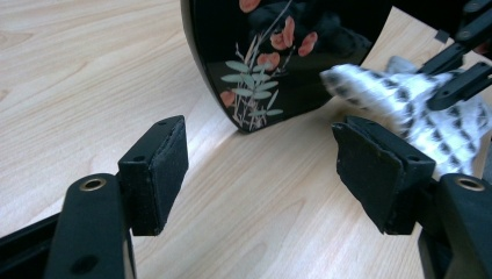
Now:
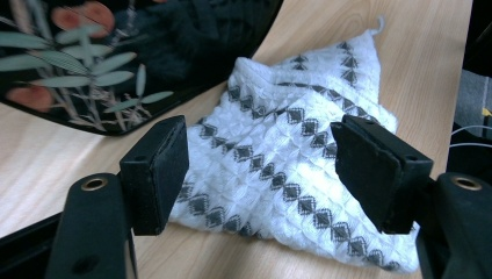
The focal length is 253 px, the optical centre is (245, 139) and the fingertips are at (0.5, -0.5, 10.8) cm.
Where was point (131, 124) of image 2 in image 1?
[254, 127]
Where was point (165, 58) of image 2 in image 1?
[287, 91]
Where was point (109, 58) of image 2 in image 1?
[266, 83]
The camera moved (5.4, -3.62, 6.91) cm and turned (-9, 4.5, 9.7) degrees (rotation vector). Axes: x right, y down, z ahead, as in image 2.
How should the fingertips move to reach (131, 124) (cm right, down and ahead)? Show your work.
In image 1: (254, 127)
Lens distortion: small
Corrected for the turn = (254, 127) rotated by (9, -4.5, -9.7) degrees = (229, 87)
Shift in x = 229 - 131 = 98 px
Pixels from centre = 229 - 245 = -16 px
Depth = (focal length * move right - pixels from centre * move ahead) / shift = (253 * 5.4 - (-16) * 6.91) / 98 = (1366.2 - (-110.56)) / 98 = 1476.76 / 98 = 15.1 cm
Right of the camera = (x - centre x) * depth / focal length = (131 - 245) * 15.1 / 253 = -6.8 cm
Down from the camera = (y - centre y) * depth / focal length = (124 - 139) * 15.1 / 253 = -0.9 cm
From the fingertips = (right, down, depth) - fingertips = (-6.8, -0.9, 15.1) - (0.5, -0.5, 10.8) = (-7.3, -0.4, 4.3) cm
Between the fingers? no
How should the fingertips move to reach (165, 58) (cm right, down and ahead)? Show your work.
In image 1: (287, 91)
Lens distortion: small
Corrected for the turn = (287, 91) rotated by (9, -4.5, -9.7) degrees = (256, 44)
Shift in x = 256 - 165 = 91 px
Pixels from centre = 256 - 245 = 11 px
Depth = (focal length * move right - pixels from centre * move ahead) / shift = (253 * 5.4 - 11 * 6.91) / 91 = (1366.2 - 76.01) / 91 = 1290.19 / 91 = 14.2 cm
Right of the camera = (x - centre x) * depth / focal length = (165 - 245) * 14.2 / 253 = -4.5 cm
Down from the camera = (y - centre y) * depth / focal length = (58 - 139) * 14.2 / 253 = -4.5 cm
From the fingertips = (right, down, depth) - fingertips = (-4.5, -4.5, 14.2) - (0.5, -0.5, 10.8) = (-5.0, -4.0, 3.4) cm
Between the fingers? no
